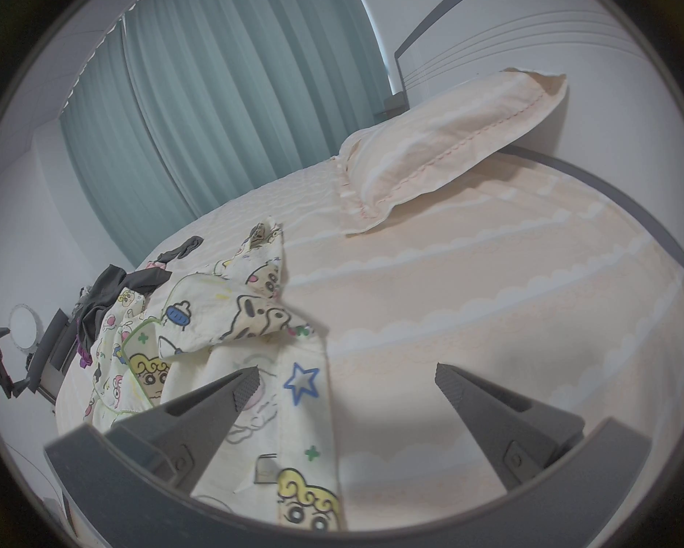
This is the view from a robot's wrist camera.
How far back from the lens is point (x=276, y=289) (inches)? It's roughly 7.1 in from the lens.
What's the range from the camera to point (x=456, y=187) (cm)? Point (x=456, y=187) sits about 24.5 cm away.
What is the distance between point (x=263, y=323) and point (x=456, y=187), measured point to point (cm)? Just about 30.5 cm.
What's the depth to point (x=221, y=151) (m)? 1.078 m or so.
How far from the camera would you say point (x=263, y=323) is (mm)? 112 mm.
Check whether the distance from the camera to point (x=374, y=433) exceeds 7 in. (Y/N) N
